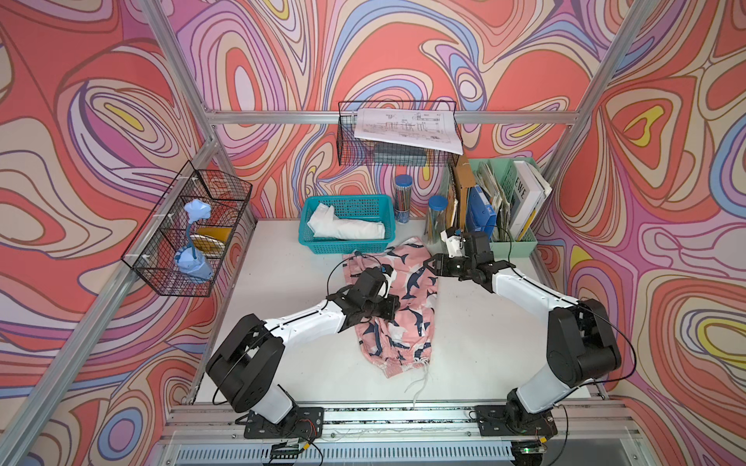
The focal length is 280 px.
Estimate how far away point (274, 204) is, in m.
1.206
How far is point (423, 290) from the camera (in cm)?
98.8
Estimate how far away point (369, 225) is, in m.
1.094
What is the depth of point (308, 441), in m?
0.715
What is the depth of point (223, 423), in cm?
76.2
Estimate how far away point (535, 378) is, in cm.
59.0
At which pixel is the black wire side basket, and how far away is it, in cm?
(190, 240), 71.5 cm
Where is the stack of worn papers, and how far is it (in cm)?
(503, 229), 102.0 cm
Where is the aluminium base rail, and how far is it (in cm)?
(439, 435), 73.5 cm
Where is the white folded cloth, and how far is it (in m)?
(323, 222), 1.117 m
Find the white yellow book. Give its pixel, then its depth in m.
(532, 189), 0.944 m
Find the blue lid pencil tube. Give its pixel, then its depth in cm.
(403, 190), 109.3 cm
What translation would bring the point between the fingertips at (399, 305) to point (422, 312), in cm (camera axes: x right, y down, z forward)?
7.7, 3.2, 4.1
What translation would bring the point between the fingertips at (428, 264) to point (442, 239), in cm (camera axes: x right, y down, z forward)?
3.1, -7.9, -5.9
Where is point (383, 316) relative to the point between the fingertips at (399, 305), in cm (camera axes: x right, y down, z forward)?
-5.0, 1.1, -9.2
